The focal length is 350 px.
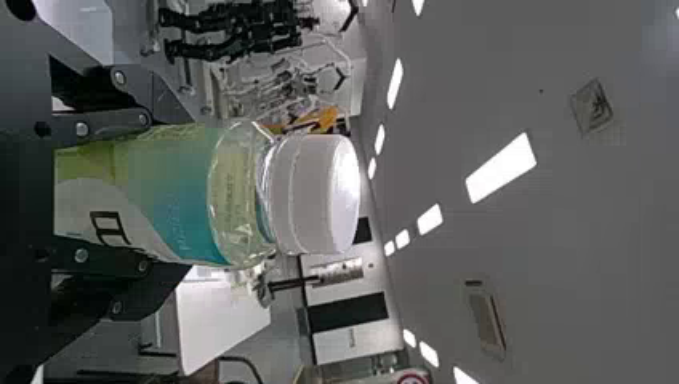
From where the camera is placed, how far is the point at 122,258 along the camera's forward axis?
0.13 meters

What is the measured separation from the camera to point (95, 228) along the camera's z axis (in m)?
0.13
